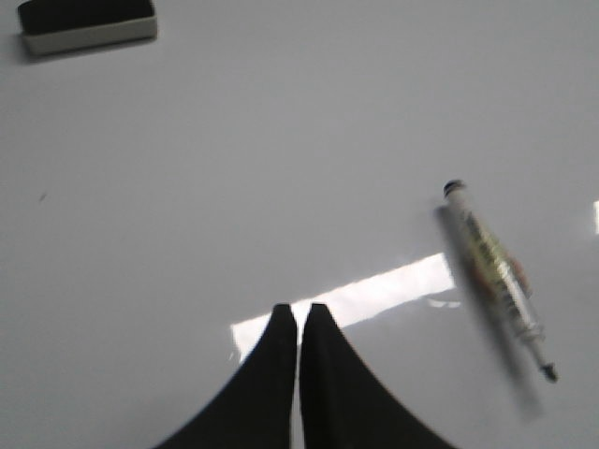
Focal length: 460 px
The direct distance between the surface at (306, 234) and the surface at (375, 112) works out to 12.9 centimeters.
The camera is separated from the surface at (500, 272) by 25.5 centimeters.
The surface at (375, 112) has a depth from the camera of 35.9 centimeters.
